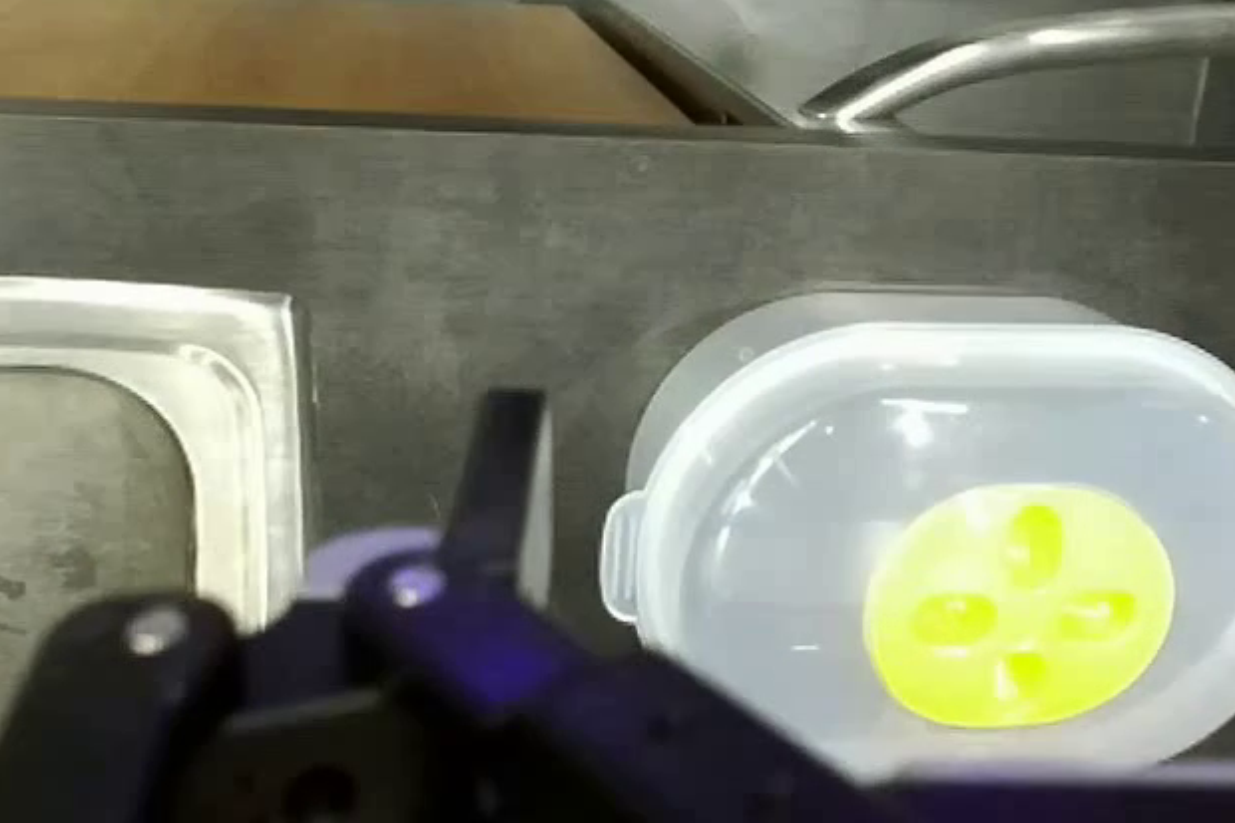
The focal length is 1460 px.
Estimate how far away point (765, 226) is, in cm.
55.7
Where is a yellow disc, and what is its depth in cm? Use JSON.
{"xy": [1020, 594], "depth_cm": 49.5}
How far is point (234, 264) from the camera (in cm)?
53.4
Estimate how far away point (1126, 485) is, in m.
0.520
